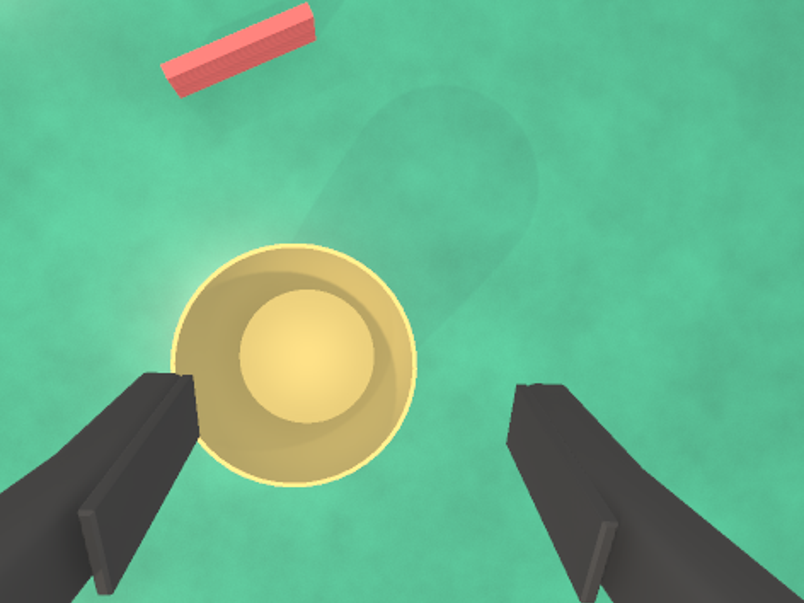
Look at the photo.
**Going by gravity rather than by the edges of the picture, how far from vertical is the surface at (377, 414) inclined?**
about 10°

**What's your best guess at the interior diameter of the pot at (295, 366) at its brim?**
about 10.0 cm

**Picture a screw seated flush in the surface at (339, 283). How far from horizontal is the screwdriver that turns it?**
about 13°

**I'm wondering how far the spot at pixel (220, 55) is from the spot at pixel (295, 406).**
about 18.9 cm

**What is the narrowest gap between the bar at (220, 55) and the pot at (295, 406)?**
about 11.3 cm

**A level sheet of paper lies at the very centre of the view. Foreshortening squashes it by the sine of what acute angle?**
about 82°

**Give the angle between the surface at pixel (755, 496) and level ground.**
about 0°

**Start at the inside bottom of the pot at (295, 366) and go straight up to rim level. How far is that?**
about 6.9 cm

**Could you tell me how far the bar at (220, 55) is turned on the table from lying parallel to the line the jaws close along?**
about 26°

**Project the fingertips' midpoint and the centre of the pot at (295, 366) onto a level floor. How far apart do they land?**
about 2.3 cm

